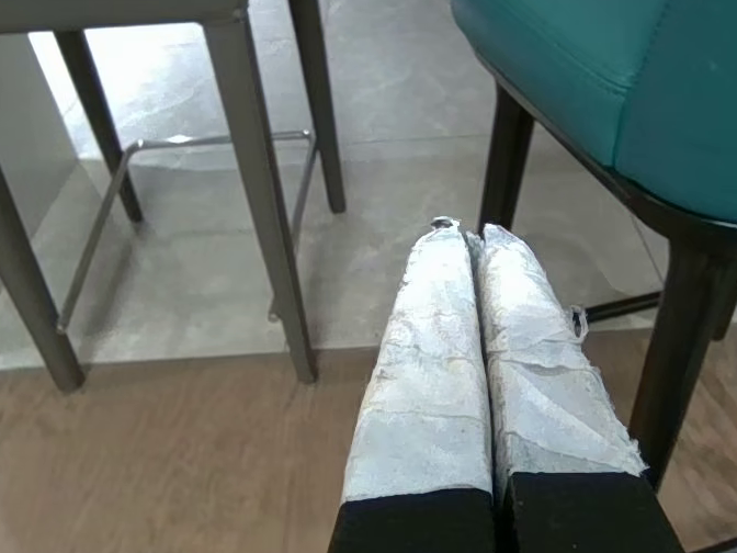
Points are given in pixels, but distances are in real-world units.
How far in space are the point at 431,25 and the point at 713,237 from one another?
174.0 centimetres

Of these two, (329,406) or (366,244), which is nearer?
(329,406)

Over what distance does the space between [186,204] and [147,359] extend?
0.41 m

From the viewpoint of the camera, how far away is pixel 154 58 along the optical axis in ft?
6.45

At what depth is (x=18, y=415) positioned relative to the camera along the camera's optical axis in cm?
103.5

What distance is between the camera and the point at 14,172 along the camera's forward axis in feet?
4.35

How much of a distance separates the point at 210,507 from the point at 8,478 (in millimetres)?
283

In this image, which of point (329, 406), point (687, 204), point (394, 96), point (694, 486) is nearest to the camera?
point (687, 204)

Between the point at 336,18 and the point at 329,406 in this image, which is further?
the point at 336,18

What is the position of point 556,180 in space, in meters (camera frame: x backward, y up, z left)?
(-1.372, 0.187, -0.368)

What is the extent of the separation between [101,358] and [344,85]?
0.95 meters

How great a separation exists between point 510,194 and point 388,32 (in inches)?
54.87

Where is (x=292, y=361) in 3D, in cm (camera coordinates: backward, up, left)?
(-101.2, -12.1, 10.6)

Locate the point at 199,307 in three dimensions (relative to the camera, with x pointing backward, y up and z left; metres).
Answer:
(-1.177, -0.051, 0.275)

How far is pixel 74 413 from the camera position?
3.377 feet

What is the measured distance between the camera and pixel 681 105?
34.7cm

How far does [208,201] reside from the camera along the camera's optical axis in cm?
140.9

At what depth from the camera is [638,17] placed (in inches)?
16.05

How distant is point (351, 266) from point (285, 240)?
0.36 metres

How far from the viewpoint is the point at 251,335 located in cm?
112.1

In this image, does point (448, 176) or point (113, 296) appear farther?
point (448, 176)

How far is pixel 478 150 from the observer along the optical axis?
1481mm

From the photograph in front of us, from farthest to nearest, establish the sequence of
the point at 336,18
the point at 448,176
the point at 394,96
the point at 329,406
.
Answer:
1. the point at 336,18
2. the point at 394,96
3. the point at 448,176
4. the point at 329,406
